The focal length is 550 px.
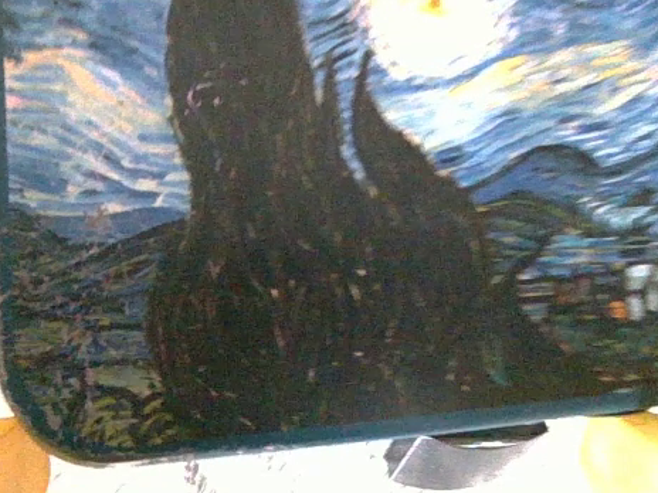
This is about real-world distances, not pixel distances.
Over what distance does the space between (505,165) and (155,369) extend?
0.06m

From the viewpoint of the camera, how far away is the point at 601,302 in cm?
8.1

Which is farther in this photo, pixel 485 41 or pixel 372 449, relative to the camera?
pixel 372 449

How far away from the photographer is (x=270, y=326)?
76 mm

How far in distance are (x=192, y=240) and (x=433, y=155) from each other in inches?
1.41

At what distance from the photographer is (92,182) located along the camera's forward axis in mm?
77

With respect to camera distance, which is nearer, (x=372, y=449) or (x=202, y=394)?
(x=202, y=394)

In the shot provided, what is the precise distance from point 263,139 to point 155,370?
0.116 feet

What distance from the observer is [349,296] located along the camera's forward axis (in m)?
0.08

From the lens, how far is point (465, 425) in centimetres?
7.8

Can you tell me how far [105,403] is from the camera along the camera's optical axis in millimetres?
76

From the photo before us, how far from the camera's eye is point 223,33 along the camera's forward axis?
0.245 feet

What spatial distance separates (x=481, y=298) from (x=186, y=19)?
0.06 metres

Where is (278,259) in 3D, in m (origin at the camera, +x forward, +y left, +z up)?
(0.076, 0.007, -0.002)

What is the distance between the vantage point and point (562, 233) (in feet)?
0.27

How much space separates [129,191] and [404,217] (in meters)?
0.04

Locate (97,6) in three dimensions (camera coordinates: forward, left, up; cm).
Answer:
(7.7, 3.3, 3.5)

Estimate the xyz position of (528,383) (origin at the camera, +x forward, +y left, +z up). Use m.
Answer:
(0.079, -0.028, -0.019)

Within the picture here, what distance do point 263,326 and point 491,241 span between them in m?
0.03

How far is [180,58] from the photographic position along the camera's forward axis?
75 mm

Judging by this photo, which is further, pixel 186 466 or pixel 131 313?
pixel 186 466
